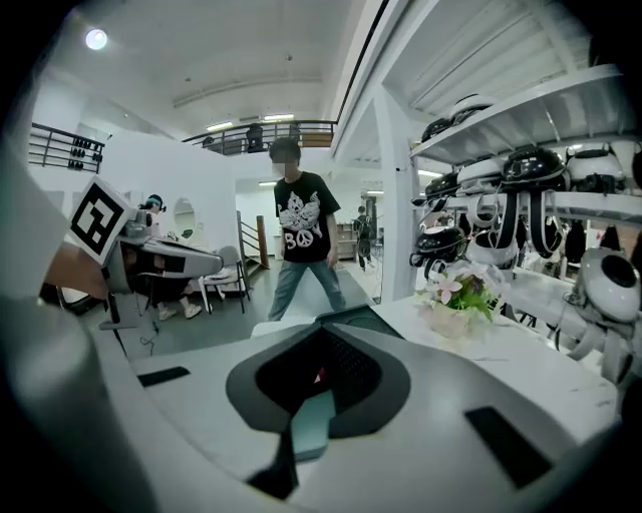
(1) How far is the spot at pixel (411, 324) located from the spot at pixel (397, 131) in meters? Digits only.
Solution: 1.42
(2) For the spot at pixel (370, 146) and the spot at pixel (356, 191), which is farther from the camera?
Solution: spot at pixel (356, 191)
(3) Give me the depth of the spot at pixel (397, 131). (Unit: meters) Digits only.
Solution: 1.02
